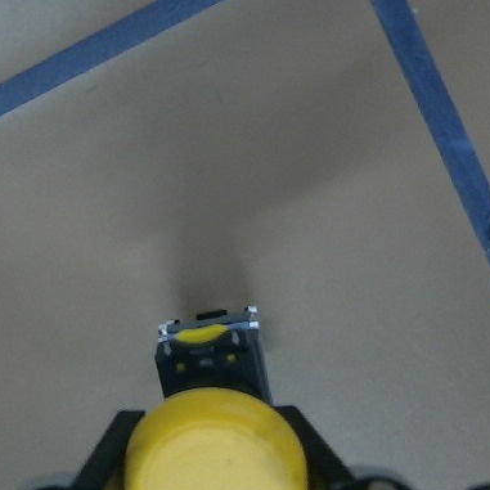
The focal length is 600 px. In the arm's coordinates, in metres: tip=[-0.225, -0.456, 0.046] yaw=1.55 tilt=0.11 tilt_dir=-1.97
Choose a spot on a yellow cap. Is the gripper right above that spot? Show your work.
Yellow cap: pixel (221, 470)
Where the gripper would land: (205, 443)
Offset right in the image ≈ 0.005 m
Offset up in the image ≈ 0.005 m (measured in the arm's xy plane; from this camera angle, the point appears below the landing spot)
Image right, in the arm's axes = (cos(yaw), sin(yaw)) = (cos(1.55), sin(1.55)) = (0.021, 1.000)
Image up, in the arm's axes = (-sin(yaw), cos(yaw)) = (-1.000, 0.021)
Move = offset right × image right + offset up × image up = 0.005 × (0.021, 1.000) + 0.005 × (-1.000, 0.021) = (-0.005, 0.005) m
Target = tip + move = (-0.225, -0.456) + (-0.005, 0.005) = (-0.230, -0.451) m
Distance to move = √((-0.005)² + 0.005²) = 0.007 m
Lined up (within 0.02 m)? 0.007 < 0.02, so yes
